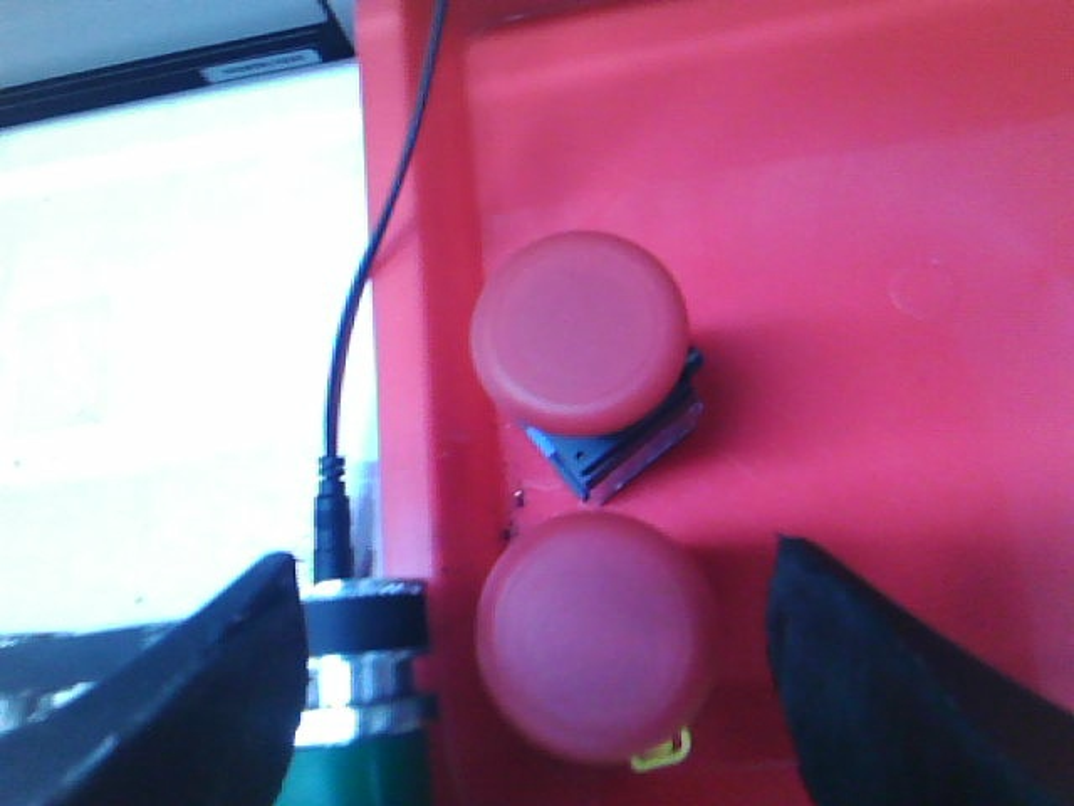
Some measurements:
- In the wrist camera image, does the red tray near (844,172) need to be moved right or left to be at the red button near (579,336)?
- Left
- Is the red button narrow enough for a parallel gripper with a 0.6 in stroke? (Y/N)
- N
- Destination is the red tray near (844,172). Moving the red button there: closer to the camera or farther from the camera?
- Farther
